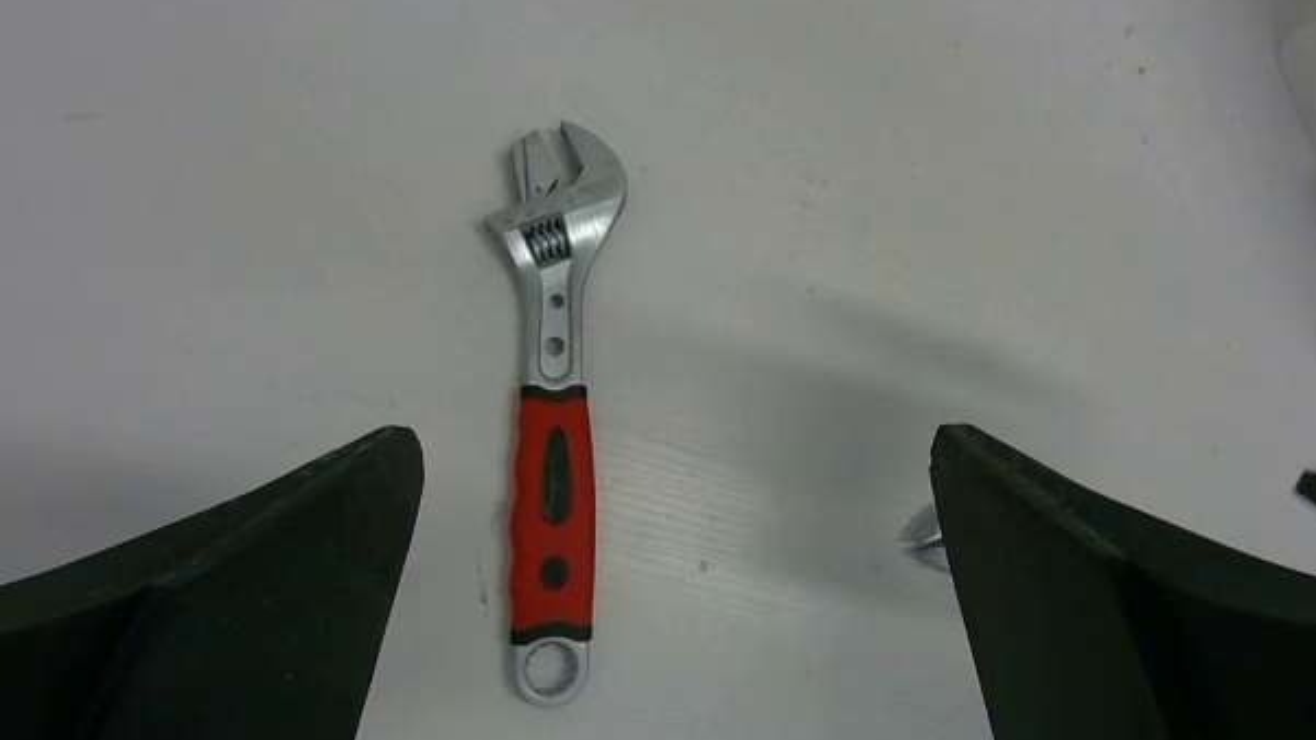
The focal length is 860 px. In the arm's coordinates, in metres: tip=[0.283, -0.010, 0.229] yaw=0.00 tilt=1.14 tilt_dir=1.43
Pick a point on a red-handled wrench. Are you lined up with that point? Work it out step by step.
Red-handled wrench: pixel (552, 233)
Where the gripper would land if lowered vertically: (546, 506)
Error right in the image: about -0.001 m
Error up in the image: about 0.119 m
Image right, in the arm's axes = (cos(yaw), sin(yaw)) = (cos(0.00), sin(0.00)) = (1.000, 0.000)
Image up, in the arm's axes = (-sin(yaw), cos(yaw)) = (0.000, 1.000)
Move = error right * image right + error up * image up = -0.001 * (1.000, 0.000) + 0.119 * (0.000, 1.000) = (-0.001, 0.119) m
New position = tip + move = (0.283, -0.010) + (-0.001, 0.119) = (0.282, 0.109) m
Distance to move = sqrt((-0.001)^2 + 0.119^2) = 0.119 m
Lined up (within 0.02 m)? 0.119 >= 0.02, so no
